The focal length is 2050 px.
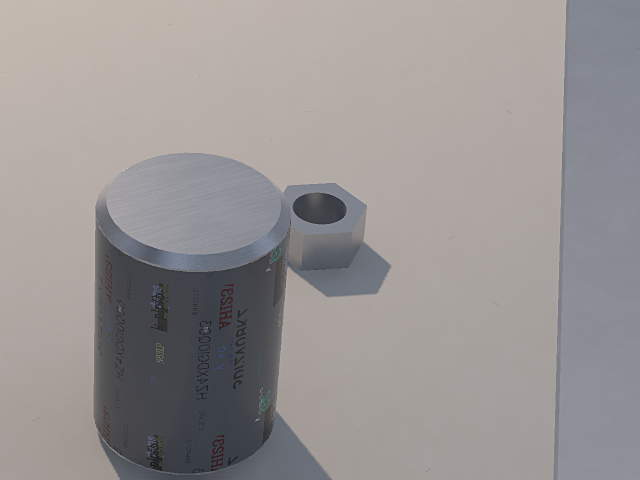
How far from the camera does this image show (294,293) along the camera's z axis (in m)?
0.91

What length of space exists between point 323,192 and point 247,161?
0.215 ft

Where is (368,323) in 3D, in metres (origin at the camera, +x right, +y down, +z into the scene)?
(0.021, 0.037, 0.898)

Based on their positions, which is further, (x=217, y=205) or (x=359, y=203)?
(x=359, y=203)

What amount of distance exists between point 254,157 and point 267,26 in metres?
0.12

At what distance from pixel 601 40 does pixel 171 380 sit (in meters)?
2.16

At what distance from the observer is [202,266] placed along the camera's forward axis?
747mm

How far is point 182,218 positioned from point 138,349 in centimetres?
5.3

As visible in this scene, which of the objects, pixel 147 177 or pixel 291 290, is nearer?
pixel 147 177

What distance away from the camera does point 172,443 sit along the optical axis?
2.614ft

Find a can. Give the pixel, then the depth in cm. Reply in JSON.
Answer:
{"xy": [188, 311], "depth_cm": 75.8}

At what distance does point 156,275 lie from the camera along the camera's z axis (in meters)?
0.75

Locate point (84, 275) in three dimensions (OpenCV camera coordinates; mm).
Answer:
(-105, 16, 911)

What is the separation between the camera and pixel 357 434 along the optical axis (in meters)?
0.84

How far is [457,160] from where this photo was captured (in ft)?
3.30

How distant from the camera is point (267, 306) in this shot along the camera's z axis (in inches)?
30.55

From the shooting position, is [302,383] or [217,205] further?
[302,383]

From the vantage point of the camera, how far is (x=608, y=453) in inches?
85.39
